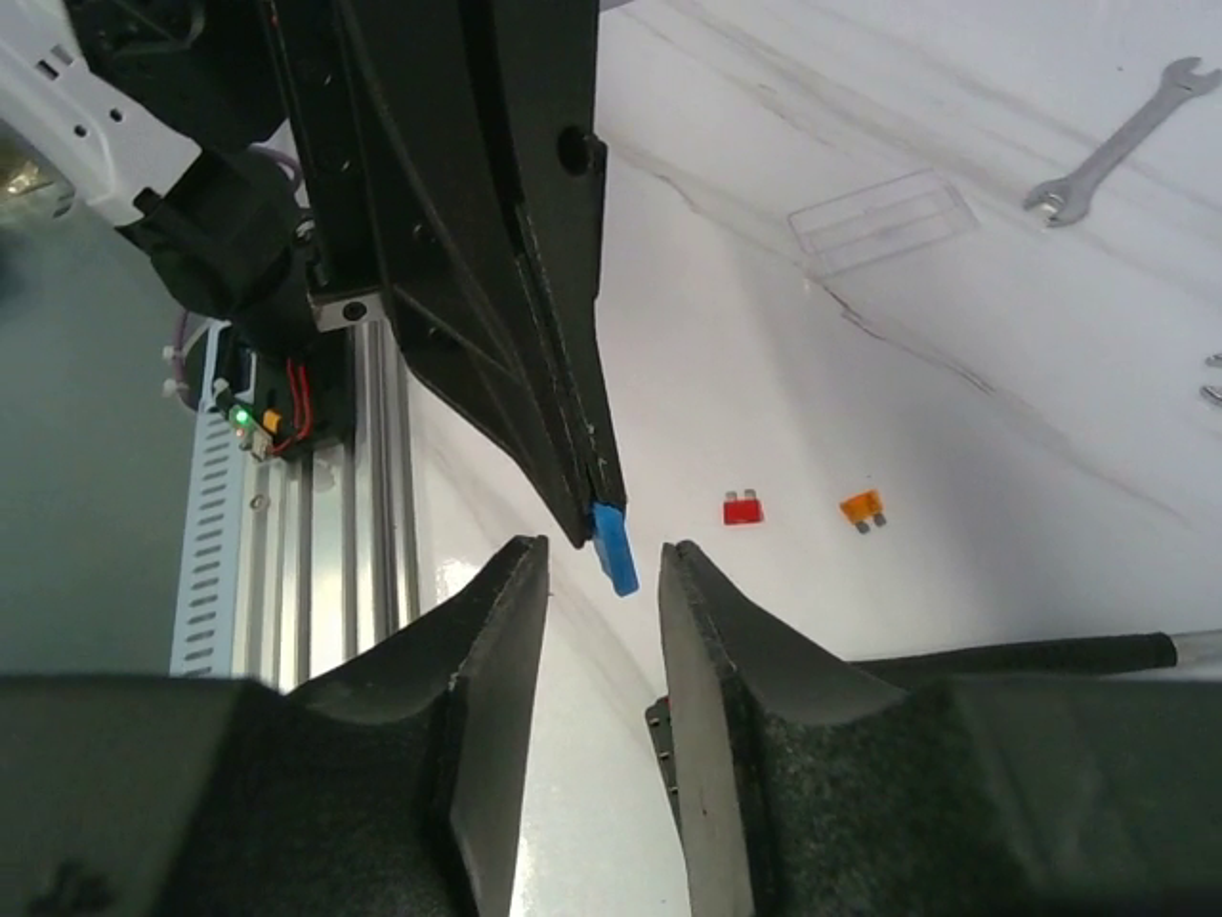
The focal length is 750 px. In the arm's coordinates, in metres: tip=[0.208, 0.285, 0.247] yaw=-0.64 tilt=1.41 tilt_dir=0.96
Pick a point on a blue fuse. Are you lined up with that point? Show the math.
Blue fuse: at (613, 545)
Where the gripper would land if lowered straight down: (598, 570)
Error right in the picture ≈ 0.004 m
Error up in the picture ≈ 0.004 m
Picture right, in the arm's axes = (cos(yaw), sin(yaw)) = (cos(-0.64), sin(-0.64)) = (0.802, -0.597)
Picture up, in the arm's axes = (-sin(yaw), cos(yaw)) = (0.597, 0.802)
Move = error right × picture right + error up × picture up = 0.004 × (0.802, -0.597) + 0.004 × (0.597, 0.802) = (0.006, 0.001) m
New position = tip + move = (0.208, 0.285) + (0.006, 0.001) = (0.214, 0.286) m
Length of the move = √(0.006² + 0.001²) = 0.006 m
Lined up (within 0.02 m)? 0.006 < 0.02, so yes
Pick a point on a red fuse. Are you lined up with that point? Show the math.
Red fuse: at (739, 511)
Where the gripper would land if lowered straight down: (598, 570)
Error right in the picture ≈ 0.025 m
Error up in the picture ≈ 0.117 m
Picture right, in the arm's axes = (cos(yaw), sin(yaw)) = (cos(-0.64), sin(-0.64)) = (0.802, -0.597)
Picture up, in the arm's axes = (-sin(yaw), cos(yaw)) = (0.597, 0.802)
Move = error right × picture right + error up × picture up = 0.025 × (0.802, -0.597) + 0.117 × (0.597, 0.802) = (0.090, 0.079) m
New position = tip + move = (0.208, 0.285) + (0.090, 0.079) = (0.298, 0.364) m
Length of the move = √(0.090² + 0.079²) = 0.120 m
Lined up (within 0.02 m)? 0.120 ≥ 0.02, so no
